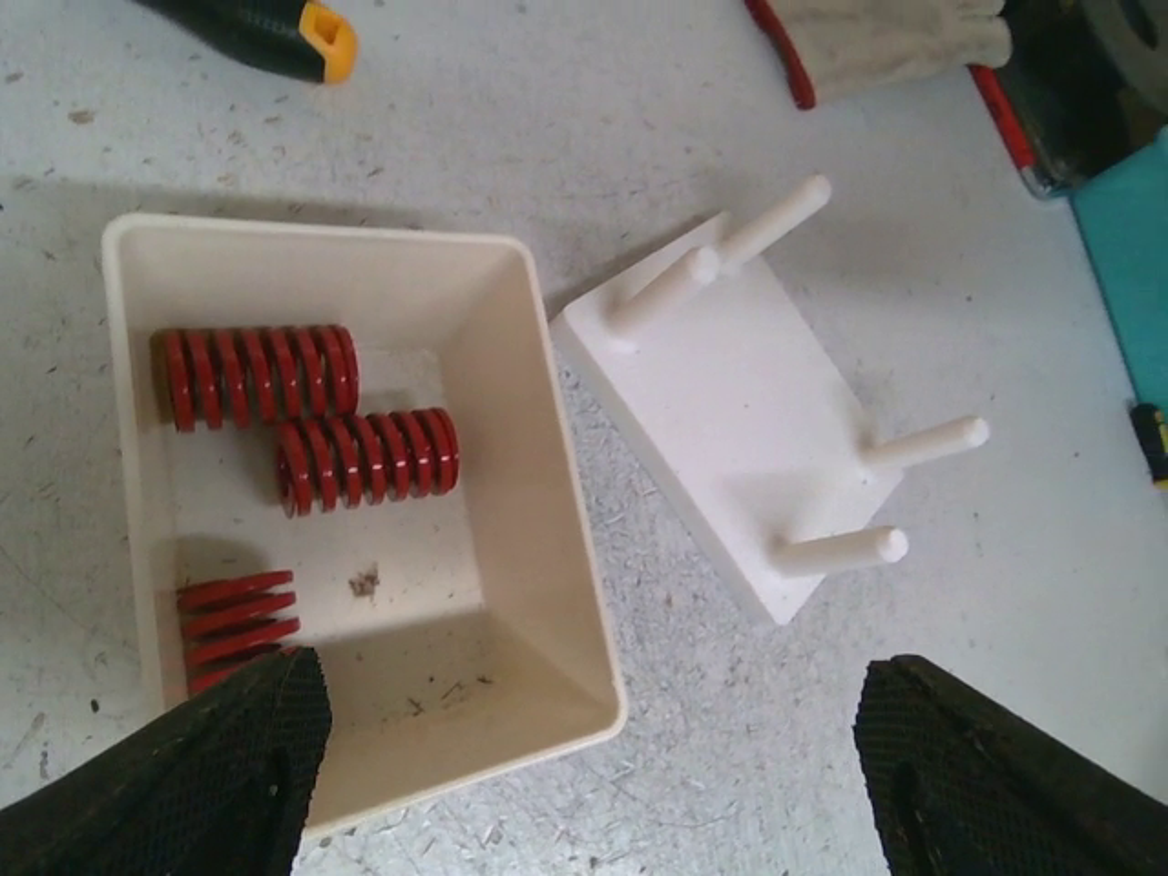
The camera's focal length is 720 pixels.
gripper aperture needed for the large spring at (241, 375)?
1.1 in
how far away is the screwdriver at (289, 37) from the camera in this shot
9.7 in
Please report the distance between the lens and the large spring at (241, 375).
8.0 in
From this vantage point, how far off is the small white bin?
9.5 in
